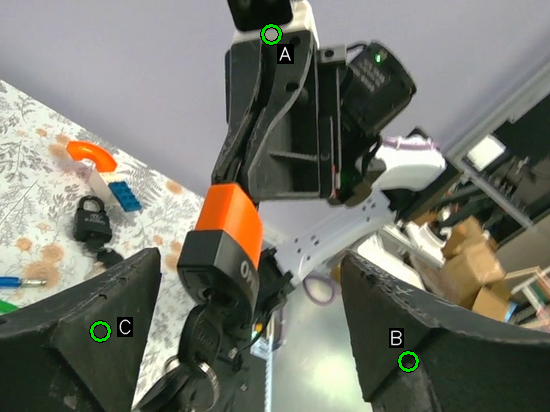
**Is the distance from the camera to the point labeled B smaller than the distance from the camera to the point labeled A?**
Yes.

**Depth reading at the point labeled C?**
9.0 cm.

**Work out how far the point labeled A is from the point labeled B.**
22.1 cm.

